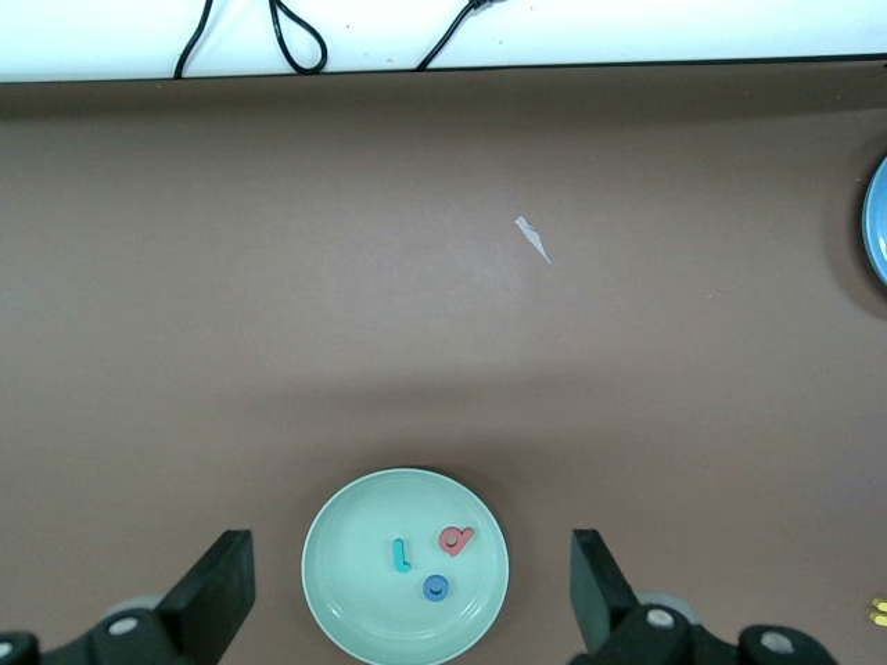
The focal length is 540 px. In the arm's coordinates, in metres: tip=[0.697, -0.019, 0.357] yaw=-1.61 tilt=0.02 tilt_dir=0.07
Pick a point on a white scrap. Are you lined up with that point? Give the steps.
White scrap: pixel (521, 222)
Going straight down, the gripper lands at: (439, 376)
Offset right in the picture: about 0.084 m
Offset up in the picture: about 0.149 m
Picture right, in the arm's axes = (cos(yaw), sin(yaw)) = (cos(-1.61), sin(-1.61)) = (-0.039, -0.999)
Picture up, in the arm's axes = (-sin(yaw), cos(yaw)) = (0.999, -0.039)
Move = offset right * picture right + offset up * picture up = 0.084 * (-0.039, -0.999) + 0.149 * (0.999, -0.039) = (0.146, -0.090) m
New position = tip + move = (0.697, -0.019) + (0.146, -0.090) = (0.843, -0.109) m
Distance to move = sqrt(0.146^2 + (-0.090)^2) = 0.172 m
Lined up (within 0.02 m)? 0.172 >= 0.02, so no
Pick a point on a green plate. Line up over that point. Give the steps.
Green plate: pixel (402, 529)
Going straight down, the gripper lands at: (439, 376)
Offset right in the picture: about -0.039 m
Offset up in the picture: about -0.150 m
Picture right, in the arm's axes = (cos(yaw), sin(yaw)) = (cos(-1.61), sin(-1.61)) = (-0.039, -0.999)
Picture up, in the arm's axes = (-sin(yaw), cos(yaw)) = (0.999, -0.039)
Move = offset right * picture right + offset up * picture up = -0.039 * (-0.039, -0.999) + (-0.150) * (0.999, -0.039) = (-0.148, 0.045) m
New position = tip + move = (0.697, -0.019) + (-0.148, 0.045) = (0.549, 0.026) m
Distance to move = sqrt((-0.148)^2 + 0.045^2) = 0.155 m
Lined up already (within 0.02 m)? 0.155 >= 0.02, so no
